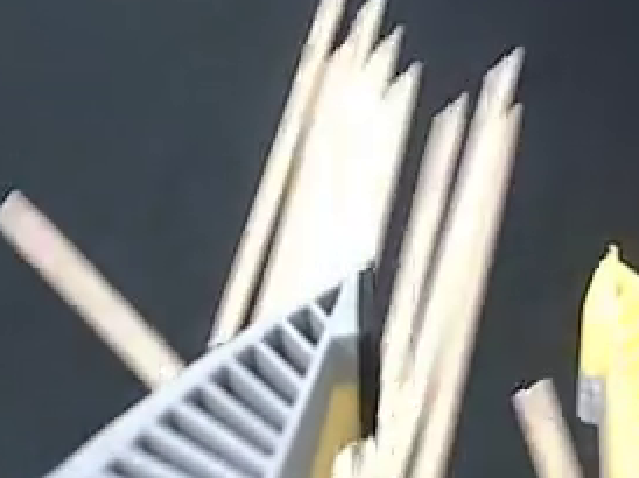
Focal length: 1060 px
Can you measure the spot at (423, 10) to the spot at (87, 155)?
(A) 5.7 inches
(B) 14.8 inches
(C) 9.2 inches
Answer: (A)
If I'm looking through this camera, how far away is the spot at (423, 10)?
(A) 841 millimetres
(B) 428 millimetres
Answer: (B)
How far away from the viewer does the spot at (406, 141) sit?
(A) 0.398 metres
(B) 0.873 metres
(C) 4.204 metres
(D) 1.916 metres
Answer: (A)
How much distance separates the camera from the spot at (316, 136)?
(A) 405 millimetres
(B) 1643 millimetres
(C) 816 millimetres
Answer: (A)
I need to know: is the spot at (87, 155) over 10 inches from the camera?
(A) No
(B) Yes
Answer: (B)
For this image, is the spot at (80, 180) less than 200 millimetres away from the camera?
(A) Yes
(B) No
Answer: (B)
